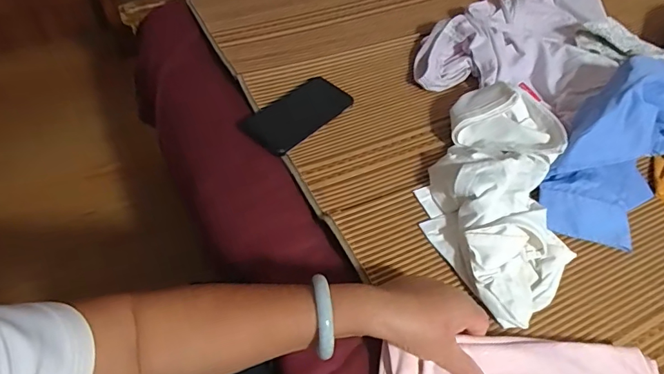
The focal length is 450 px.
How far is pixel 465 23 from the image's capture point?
0.741 metres

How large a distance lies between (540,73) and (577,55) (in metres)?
0.069

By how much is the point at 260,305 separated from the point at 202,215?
9.71 inches

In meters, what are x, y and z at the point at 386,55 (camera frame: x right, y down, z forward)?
(0.092, -0.222, 0.766)

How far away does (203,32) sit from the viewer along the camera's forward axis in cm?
77.9

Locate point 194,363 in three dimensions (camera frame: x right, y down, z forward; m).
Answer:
(-0.118, 0.151, 0.388)

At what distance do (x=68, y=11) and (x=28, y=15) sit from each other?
12.1 centimetres

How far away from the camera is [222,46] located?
29.80 inches

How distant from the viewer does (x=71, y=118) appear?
1.291 m

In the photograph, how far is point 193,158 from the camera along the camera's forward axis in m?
0.657

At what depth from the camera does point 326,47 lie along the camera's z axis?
772 mm

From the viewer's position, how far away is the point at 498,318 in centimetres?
48.0

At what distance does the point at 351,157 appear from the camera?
0.620 metres

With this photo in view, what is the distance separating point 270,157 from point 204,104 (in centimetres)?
18.0

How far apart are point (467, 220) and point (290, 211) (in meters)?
0.214

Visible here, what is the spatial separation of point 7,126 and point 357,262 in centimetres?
123.1

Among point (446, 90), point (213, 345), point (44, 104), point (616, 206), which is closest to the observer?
point (213, 345)

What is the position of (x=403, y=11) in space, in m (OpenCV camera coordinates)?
(0.136, -0.336, 0.866)

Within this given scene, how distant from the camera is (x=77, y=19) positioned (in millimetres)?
1473

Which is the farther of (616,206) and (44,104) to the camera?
(44,104)

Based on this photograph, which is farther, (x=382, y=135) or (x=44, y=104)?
(x=44, y=104)

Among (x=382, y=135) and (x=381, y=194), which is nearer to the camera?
(x=381, y=194)

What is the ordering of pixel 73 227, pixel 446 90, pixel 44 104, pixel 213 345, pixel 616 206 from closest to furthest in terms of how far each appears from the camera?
1. pixel 213 345
2. pixel 616 206
3. pixel 446 90
4. pixel 73 227
5. pixel 44 104
